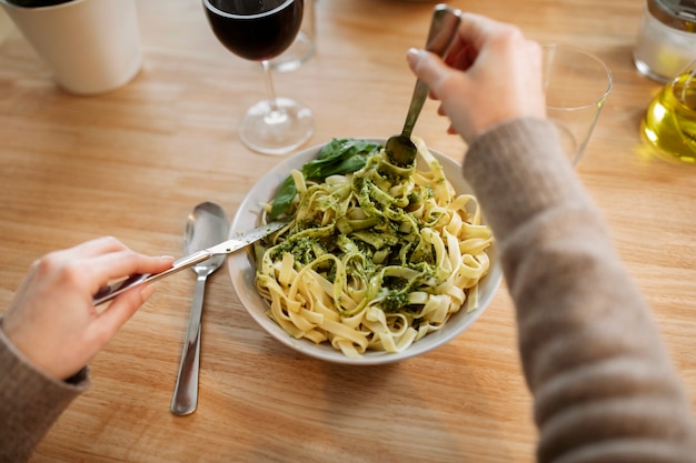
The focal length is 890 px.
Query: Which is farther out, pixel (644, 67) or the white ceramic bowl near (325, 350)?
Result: Pixel (644, 67).
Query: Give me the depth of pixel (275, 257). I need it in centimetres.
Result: ~76.3 cm.
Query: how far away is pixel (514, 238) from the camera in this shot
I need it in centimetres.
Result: ~59.4 cm.
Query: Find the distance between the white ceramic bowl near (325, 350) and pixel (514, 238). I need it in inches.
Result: ~7.5 in.
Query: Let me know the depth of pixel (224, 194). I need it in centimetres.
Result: ~87.8 cm.
